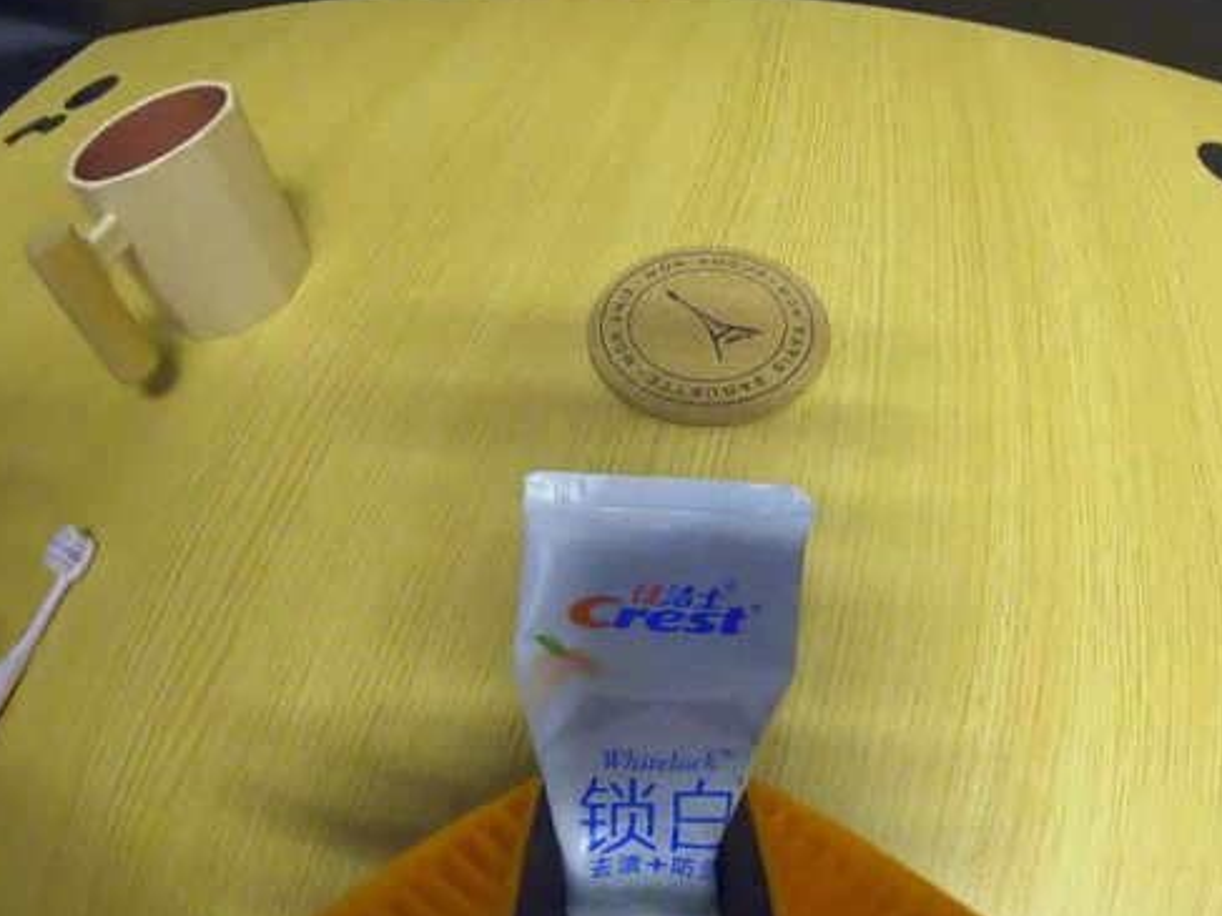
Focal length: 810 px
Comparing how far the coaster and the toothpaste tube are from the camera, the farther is the coaster.
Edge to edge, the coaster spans 0.09 metres.
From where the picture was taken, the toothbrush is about 0.25 metres away.
